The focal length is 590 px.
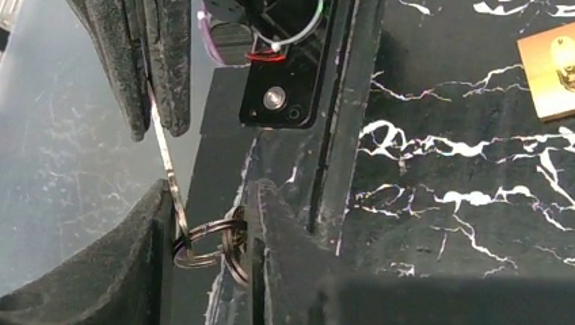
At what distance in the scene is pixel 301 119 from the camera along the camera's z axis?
1.541 feet

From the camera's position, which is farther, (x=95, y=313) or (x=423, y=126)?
(x=423, y=126)

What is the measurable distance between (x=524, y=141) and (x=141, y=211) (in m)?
0.323

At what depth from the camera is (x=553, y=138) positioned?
37.4 cm

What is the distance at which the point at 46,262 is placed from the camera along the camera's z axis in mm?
582

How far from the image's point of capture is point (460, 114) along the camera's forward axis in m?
0.408

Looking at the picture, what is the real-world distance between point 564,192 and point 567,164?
0.018 metres

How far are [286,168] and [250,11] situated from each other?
127 millimetres

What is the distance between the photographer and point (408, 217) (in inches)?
16.00

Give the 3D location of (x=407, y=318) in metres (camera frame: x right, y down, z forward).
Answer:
(0.006, 0.009, 0.033)

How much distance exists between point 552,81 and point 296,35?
0.640 feet

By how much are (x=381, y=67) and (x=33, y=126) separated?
0.426 meters

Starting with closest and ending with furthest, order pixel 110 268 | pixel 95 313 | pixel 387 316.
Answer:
pixel 387 316, pixel 95 313, pixel 110 268

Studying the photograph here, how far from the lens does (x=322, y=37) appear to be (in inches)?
18.95

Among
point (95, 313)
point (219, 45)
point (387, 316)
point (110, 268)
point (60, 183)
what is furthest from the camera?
point (60, 183)

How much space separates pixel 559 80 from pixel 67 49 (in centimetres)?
53.3

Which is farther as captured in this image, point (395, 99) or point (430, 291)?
point (395, 99)

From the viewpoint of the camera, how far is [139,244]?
96 mm

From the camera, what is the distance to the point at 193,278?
479 millimetres

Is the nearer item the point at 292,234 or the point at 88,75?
the point at 292,234

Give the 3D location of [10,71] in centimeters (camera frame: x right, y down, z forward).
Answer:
(-35.7, -11.7, 72.5)

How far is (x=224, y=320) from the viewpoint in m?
0.456

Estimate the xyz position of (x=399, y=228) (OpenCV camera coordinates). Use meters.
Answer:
(0.075, 0.044, 0.408)
